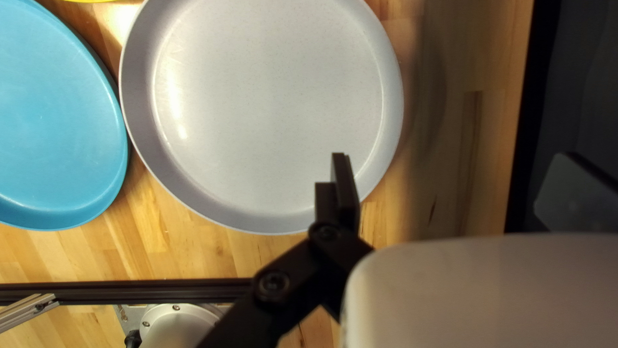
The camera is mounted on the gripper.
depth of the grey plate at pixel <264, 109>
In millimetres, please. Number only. 321
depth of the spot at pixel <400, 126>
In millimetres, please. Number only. 295
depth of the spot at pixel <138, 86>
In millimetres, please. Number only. 314
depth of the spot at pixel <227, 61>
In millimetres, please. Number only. 305
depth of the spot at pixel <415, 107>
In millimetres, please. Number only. 310
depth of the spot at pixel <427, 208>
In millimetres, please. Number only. 351
